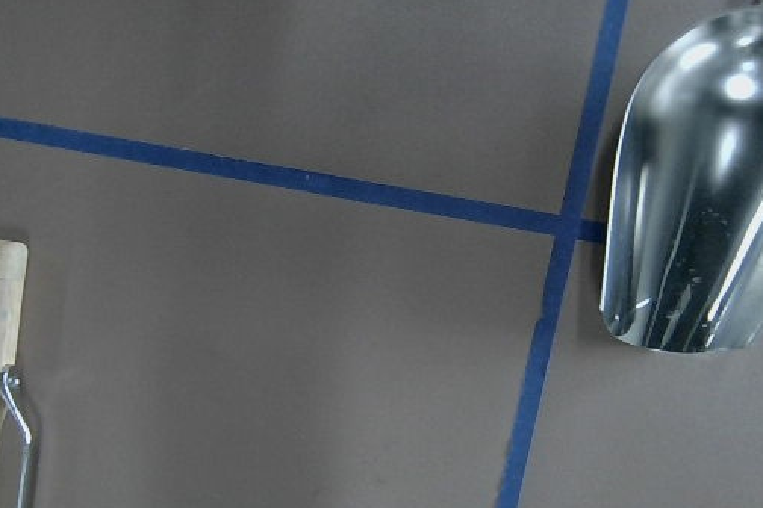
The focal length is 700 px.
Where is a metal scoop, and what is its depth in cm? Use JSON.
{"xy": [703, 185], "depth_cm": 30.3}
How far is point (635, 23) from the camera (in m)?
0.32
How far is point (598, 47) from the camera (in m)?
0.33
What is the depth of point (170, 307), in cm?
34.8
